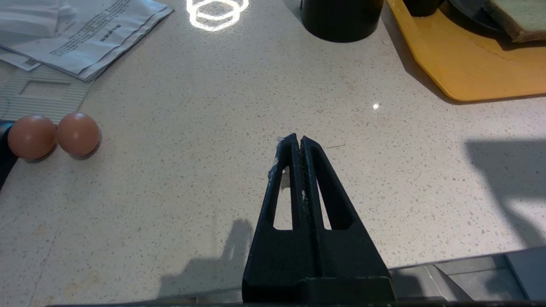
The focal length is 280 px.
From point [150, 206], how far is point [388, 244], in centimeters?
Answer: 27.0 centimeters.
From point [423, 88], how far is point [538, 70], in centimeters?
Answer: 18.0 centimeters.
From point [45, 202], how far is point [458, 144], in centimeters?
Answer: 51.5 centimeters.
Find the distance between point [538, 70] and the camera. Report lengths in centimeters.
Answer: 40.6 centimeters.
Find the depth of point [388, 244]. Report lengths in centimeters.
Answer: 29.1 centimeters.
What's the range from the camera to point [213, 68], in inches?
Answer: 16.8 inches.
